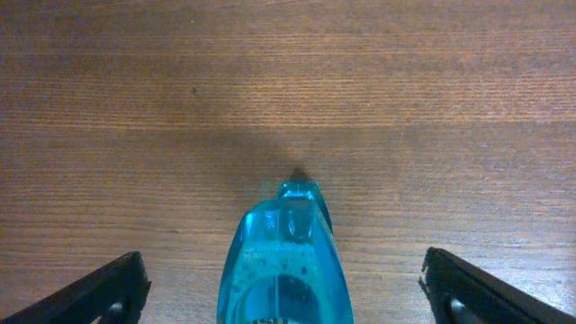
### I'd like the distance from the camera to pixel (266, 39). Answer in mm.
roughly 211 millimeters

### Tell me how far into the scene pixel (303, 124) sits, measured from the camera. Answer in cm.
roughly 20.9 centimeters

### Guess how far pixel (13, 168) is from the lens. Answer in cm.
roughly 23.0 centimeters

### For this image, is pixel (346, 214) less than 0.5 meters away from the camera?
yes

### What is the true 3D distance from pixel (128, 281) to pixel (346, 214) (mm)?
roughly 149 millimeters

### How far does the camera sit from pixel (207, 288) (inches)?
roughly 8.5 inches

